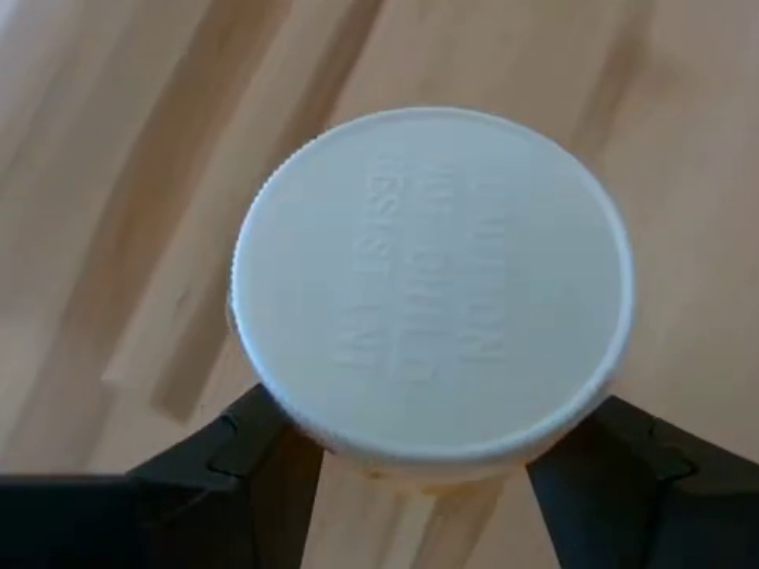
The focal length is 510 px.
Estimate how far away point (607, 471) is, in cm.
7.0
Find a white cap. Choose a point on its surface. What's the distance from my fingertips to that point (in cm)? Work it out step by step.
Where the fingertips would meet: pixel (428, 378), depth ≈ 11.0 cm
White cap: pixel (430, 286), depth ≈ 6.3 cm
Forward = object depth − fingertip depth = 6.3 − 11.0 = -4.7 cm
Right of the fingertips ≈ -0.4 cm
Down from the fingertips ≈ -1.9 cm
Straight-line distance = √(forward² + right² + down²) = √((-4.7)² + (-0.4)² + (-1.9)²) = 5.1 cm
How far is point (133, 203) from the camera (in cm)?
21.4
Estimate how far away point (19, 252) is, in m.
0.226
